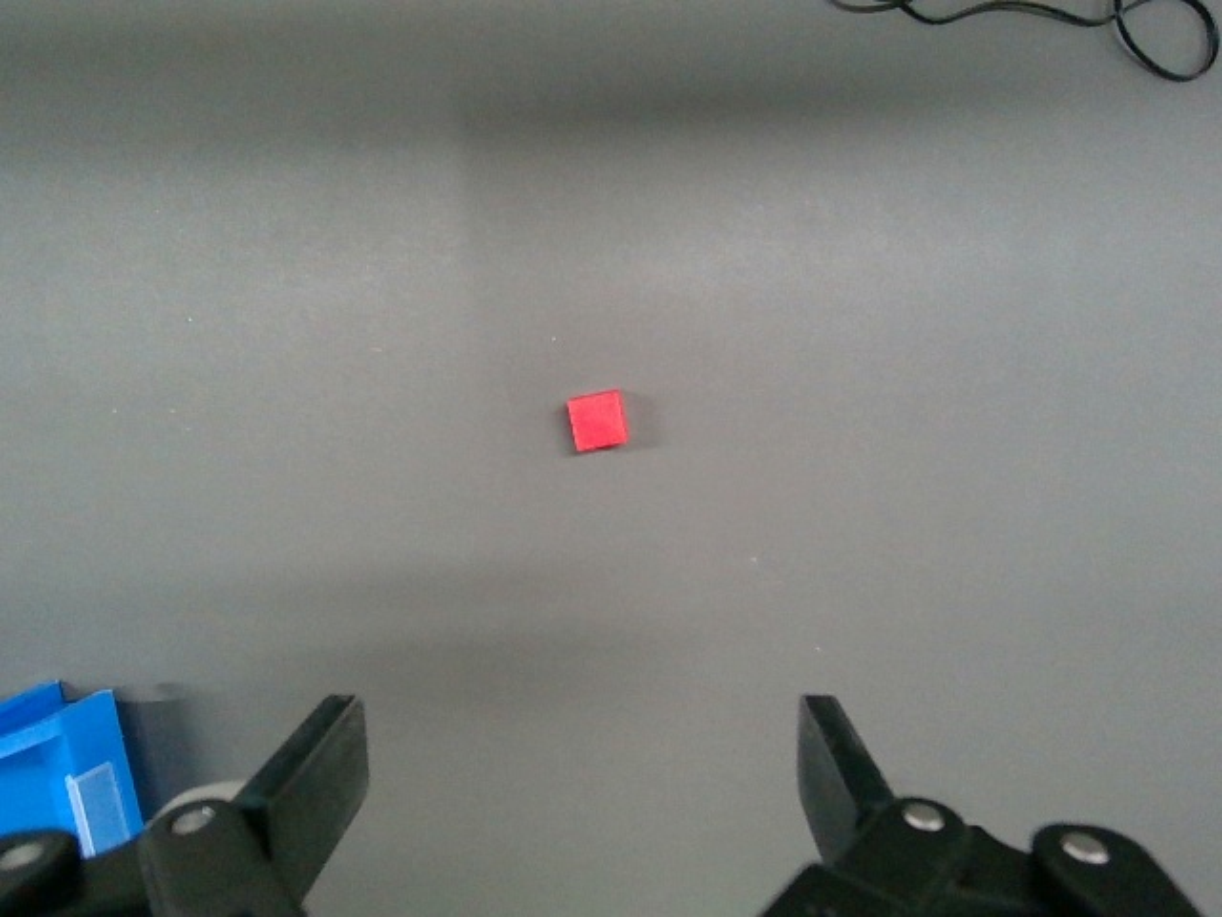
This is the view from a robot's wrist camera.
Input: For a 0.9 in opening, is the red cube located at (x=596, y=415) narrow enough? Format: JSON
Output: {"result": false}
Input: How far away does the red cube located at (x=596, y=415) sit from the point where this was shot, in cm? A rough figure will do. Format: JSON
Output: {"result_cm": 52}
